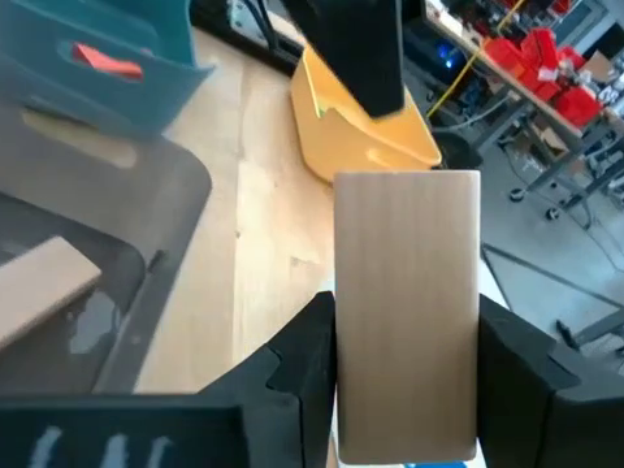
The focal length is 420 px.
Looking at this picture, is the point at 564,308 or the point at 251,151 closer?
the point at 251,151

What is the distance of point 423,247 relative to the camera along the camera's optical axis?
81 millimetres

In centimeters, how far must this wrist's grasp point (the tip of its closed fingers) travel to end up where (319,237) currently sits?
26.8

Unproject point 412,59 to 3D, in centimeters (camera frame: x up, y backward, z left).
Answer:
(126.9, -299.5, -73.6)

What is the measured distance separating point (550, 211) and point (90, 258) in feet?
13.029

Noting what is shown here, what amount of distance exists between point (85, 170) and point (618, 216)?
16.680 ft

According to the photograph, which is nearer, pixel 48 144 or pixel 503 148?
pixel 48 144

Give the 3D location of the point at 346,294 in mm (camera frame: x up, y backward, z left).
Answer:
(-12, -83, -7)

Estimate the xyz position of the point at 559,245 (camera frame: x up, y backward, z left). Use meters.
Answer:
(-0.089, -3.195, -1.992)

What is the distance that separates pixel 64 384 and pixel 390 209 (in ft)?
0.643

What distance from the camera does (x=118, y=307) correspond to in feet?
0.794

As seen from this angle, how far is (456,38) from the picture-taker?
218.3 cm

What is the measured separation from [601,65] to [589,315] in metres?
2.065

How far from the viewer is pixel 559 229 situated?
3.433 m

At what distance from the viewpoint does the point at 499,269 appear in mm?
2324

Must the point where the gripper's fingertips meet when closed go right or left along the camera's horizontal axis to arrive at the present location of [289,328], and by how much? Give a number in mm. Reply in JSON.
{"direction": "left", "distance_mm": 25}

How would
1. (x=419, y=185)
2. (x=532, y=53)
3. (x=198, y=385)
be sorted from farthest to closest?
(x=532, y=53) > (x=198, y=385) > (x=419, y=185)

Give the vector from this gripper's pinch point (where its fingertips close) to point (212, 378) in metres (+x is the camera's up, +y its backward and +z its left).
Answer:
(-0.063, -0.137, 0.077)

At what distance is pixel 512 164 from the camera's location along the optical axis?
3.846 m

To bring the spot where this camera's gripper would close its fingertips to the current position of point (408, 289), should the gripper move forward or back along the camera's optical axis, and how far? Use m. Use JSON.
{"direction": "back", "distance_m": 0.026}

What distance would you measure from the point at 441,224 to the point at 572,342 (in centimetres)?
264.2

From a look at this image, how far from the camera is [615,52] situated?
394.5cm

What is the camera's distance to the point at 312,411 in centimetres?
7.2

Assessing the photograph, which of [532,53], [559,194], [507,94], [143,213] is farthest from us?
[559,194]

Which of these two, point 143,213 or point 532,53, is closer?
point 143,213

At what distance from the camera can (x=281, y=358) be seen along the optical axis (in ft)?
0.228

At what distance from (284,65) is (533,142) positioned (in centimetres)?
389.0
